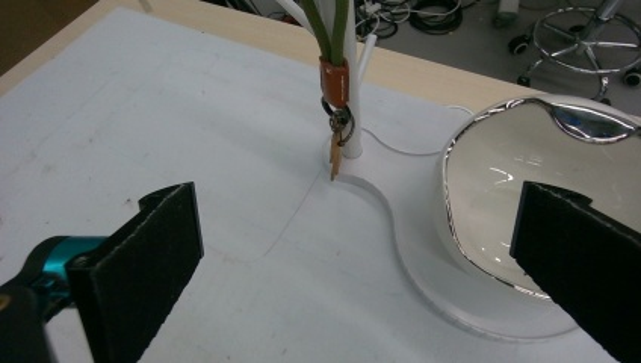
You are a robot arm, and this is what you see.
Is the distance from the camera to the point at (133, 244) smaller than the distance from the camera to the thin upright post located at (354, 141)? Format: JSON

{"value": true}

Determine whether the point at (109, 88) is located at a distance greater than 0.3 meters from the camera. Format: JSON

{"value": true}

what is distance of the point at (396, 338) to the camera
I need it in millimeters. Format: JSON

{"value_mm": 249}

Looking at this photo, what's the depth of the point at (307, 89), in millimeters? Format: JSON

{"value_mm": 386}

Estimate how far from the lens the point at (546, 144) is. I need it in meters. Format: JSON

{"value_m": 0.232}

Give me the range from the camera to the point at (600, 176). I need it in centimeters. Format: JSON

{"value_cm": 22.7}

